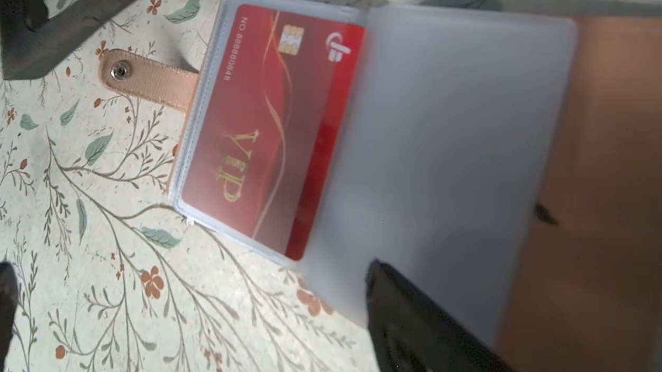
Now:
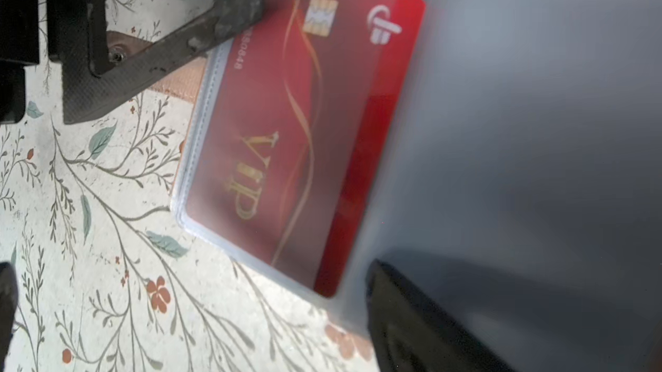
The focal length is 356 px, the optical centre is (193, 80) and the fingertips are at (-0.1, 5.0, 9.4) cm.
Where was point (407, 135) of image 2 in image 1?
[355, 134]
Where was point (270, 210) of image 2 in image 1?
[251, 194]
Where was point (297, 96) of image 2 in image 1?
[273, 102]
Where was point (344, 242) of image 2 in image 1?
[309, 215]
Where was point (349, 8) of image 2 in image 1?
[312, 34]
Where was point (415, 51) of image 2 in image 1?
[358, 67]
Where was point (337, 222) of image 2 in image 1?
[303, 200]
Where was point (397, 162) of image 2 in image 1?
[348, 156]
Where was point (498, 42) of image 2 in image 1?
[415, 61]
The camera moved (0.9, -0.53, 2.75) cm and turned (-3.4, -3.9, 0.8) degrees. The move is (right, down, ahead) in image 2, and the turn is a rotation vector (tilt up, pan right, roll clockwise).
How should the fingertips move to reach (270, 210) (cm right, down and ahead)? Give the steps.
In image 1: (251, 194)
Lens distortion: small
Corrected for the turn = (251, 194) rotated by (3.4, 3.9, -0.8) degrees = (276, 172)
Parallax in y = 172 - 210 = -38 px
Pixels from centre = 172 - 80 = 92 px
Depth = (focal length * move down - pixels from centre * move ahead) / parallax = (356 * (-0.53) - 92 * 2.75) / (-38) = (-188.68 - 253) / (-38) = -441.68 / (-38) = 11.6 cm
Right of the camera ~ 2.5 cm
Down from the camera ~ 4.0 cm
From the fingertips = (right, down, depth) - fingertips = (2.5, 4.0, 11.6) - (-0.1, 5.0, 9.4) = (2.6, -1.0, 2.2) cm
Would the fingertips close on that exact spot? no
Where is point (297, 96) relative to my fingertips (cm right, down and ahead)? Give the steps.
In image 1: (273, 102)
Lens distortion: small
Corrected for the turn = (273, 102) rotated by (3.4, 3.9, -0.8) degrees = (299, 80)
Parallax in y = 80 - 96 = -16 px
Pixels from centre = 80 - 80 = 0 px
Depth = (focal length * move down - pixels from centre * move ahead) / parallax = (356 * (-0.53) - 0 * 2.75) / (-16) = (-188.68 - 0) / (-16) = -188.68 / (-16) = 11.8 cm
Right of the camera = (x - centre x) * depth / focal length = (297 - 193) * 11.8 / 356 = 3.4 cm
Down from the camera = (y - centre y) * depth / focal length = (96 - 80) * 11.8 / 356 = 0.5 cm
From the fingertips = (right, down, depth) - fingertips = (3.4, 0.5, 11.8) - (-0.1, 5.0, 9.4) = (3.5, -4.5, 2.4) cm
Would the fingertips close on that exact spot? no
